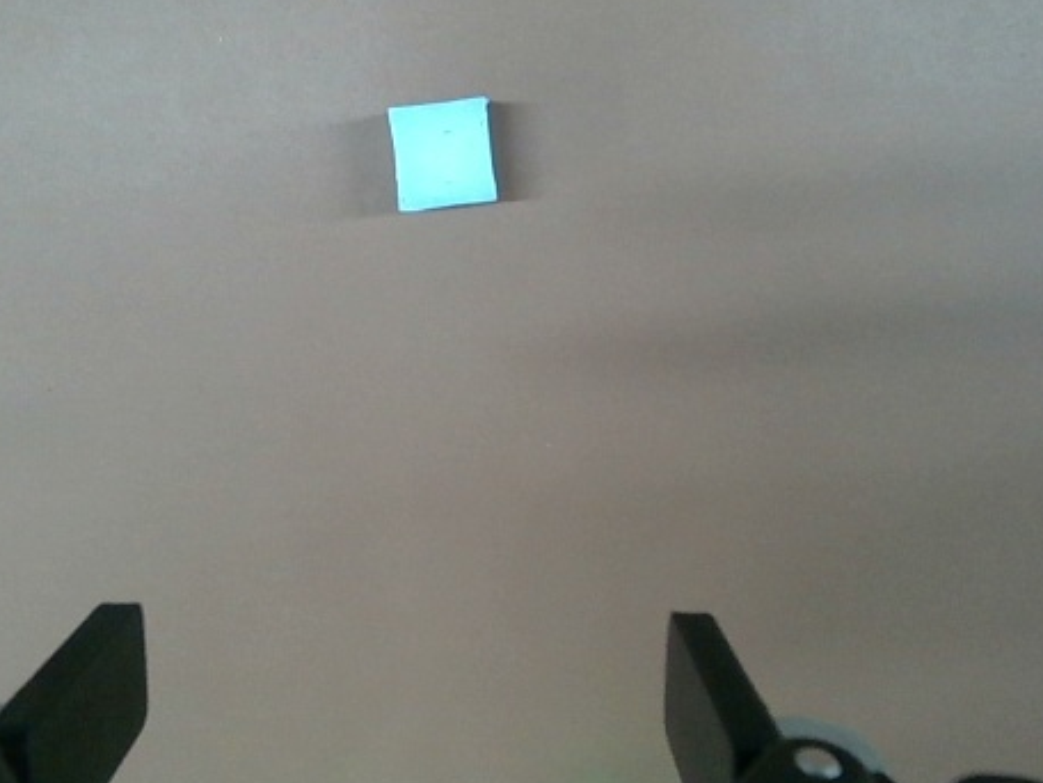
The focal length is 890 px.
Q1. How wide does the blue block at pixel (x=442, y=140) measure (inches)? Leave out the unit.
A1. 2.3

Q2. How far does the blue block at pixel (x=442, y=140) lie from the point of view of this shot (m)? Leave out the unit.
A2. 0.528

